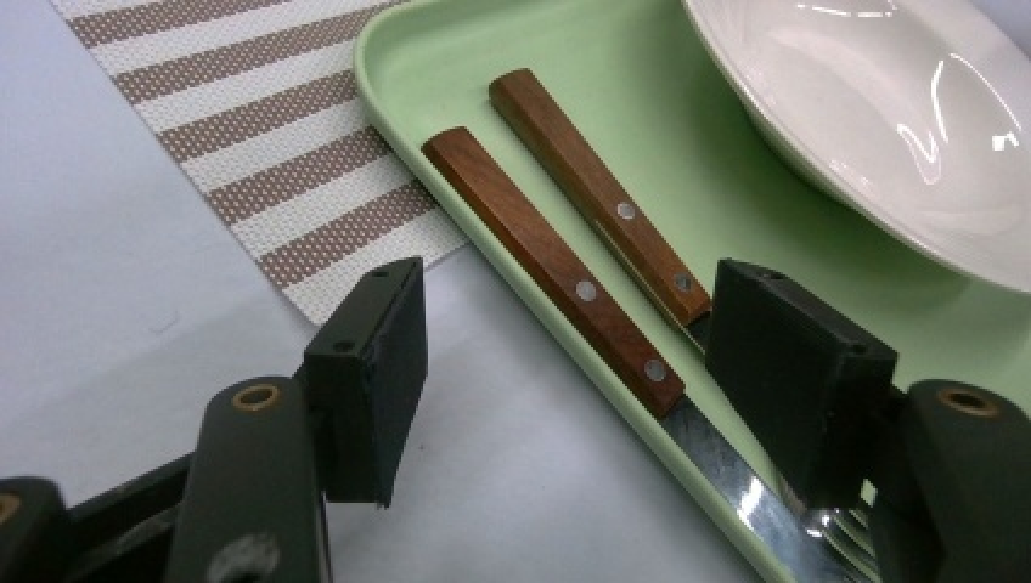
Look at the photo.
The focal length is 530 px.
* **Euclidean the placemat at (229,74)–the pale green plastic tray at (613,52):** 14.2 centimetres
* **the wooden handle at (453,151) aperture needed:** 1.3 centimetres
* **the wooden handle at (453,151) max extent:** 9.7 centimetres
